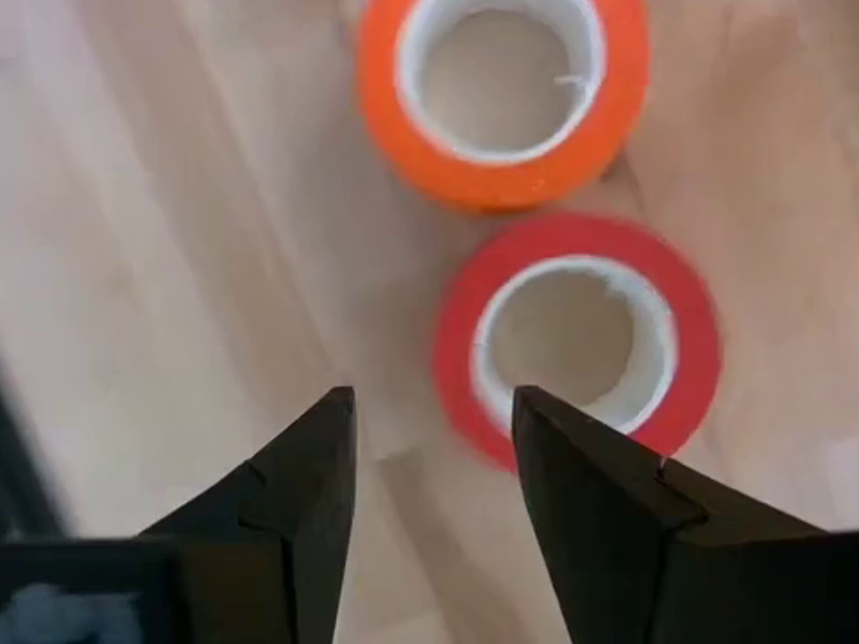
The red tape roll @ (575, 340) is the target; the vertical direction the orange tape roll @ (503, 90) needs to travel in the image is down.
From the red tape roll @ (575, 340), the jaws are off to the left as seen in the photo.
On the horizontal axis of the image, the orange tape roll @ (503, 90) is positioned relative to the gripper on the right.
